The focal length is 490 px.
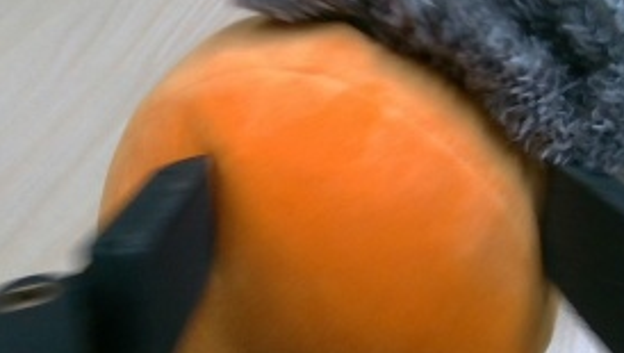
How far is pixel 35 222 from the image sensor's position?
0.741 feet

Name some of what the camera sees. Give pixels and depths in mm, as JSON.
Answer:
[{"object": "ball", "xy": [351, 249], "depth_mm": 90}, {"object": "grey cloth", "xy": [488, 19], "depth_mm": 95}]

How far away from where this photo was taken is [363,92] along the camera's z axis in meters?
0.091

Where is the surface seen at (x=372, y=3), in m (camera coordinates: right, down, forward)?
(0.012, -0.035, 0.099)

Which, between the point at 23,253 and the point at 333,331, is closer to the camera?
the point at 333,331

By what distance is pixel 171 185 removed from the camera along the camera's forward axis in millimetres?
76

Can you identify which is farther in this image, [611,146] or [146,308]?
[611,146]

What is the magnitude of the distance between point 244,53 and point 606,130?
7.6 cm

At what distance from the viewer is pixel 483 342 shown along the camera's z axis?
3.64 inches

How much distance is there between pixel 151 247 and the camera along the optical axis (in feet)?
0.208

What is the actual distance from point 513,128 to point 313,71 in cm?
4.3

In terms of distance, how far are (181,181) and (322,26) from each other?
4.6cm

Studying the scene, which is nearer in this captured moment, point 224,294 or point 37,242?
point 224,294

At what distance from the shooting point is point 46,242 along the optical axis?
21.8 cm

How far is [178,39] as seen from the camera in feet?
0.996

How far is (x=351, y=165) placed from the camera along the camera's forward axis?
0.292ft

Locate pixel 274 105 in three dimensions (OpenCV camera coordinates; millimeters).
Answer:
(-7, -13, 93)

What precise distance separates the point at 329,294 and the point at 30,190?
0.660 feet
